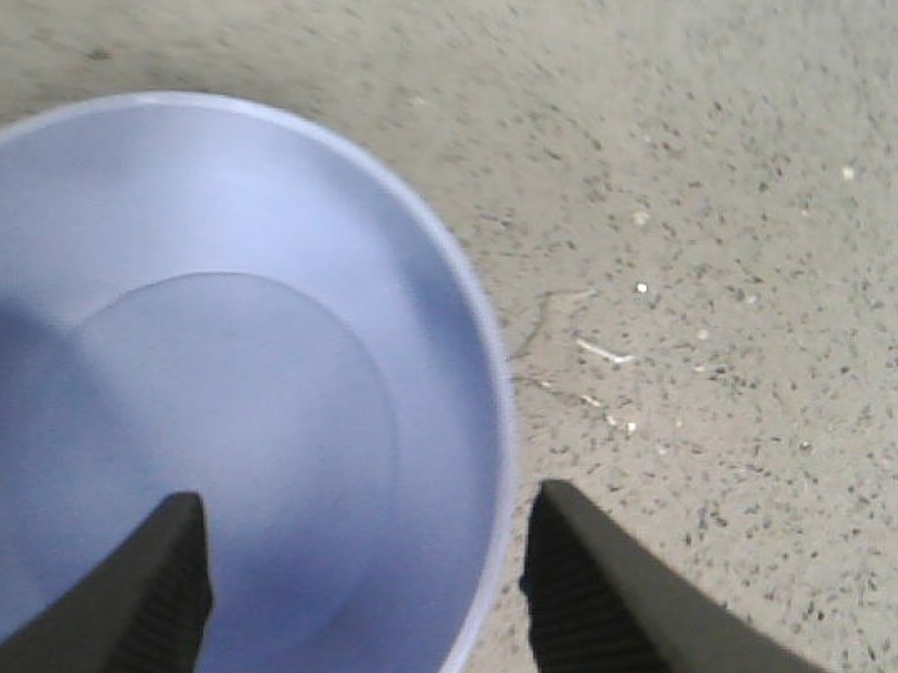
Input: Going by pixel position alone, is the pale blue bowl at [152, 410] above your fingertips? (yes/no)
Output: Yes
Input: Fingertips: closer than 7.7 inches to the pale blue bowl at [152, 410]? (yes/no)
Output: Yes
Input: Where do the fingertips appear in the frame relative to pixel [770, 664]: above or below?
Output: Above
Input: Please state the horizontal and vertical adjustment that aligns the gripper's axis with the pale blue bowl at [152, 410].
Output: Left: 2.4 inches, then down: 1.2 inches
